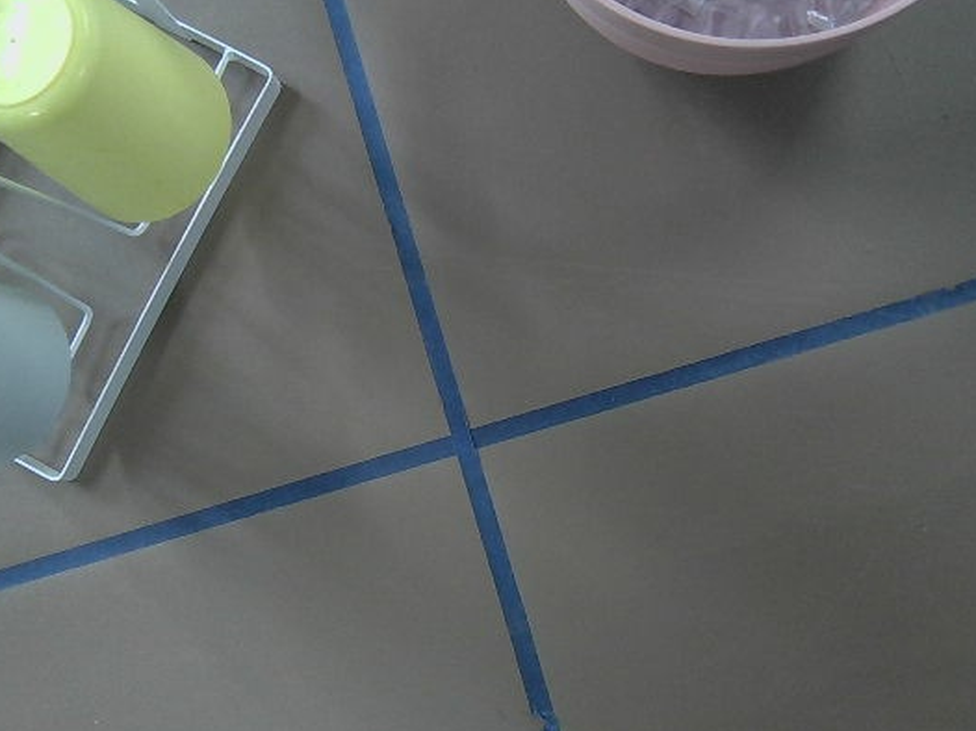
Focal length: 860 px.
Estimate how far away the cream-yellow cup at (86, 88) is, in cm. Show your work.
Real size ≈ 6.3 cm
Edge pixels: (33, 165), (138, 16)
Size in pixels = sqrt((138 - 33)^2 + (165 - 16)^2) = 182 px
Depth = focal length * real size / size in pixels = 860 * 6.3 / 182 = 29.8 cm
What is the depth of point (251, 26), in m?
0.429
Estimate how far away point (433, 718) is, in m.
0.403
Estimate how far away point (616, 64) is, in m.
0.411
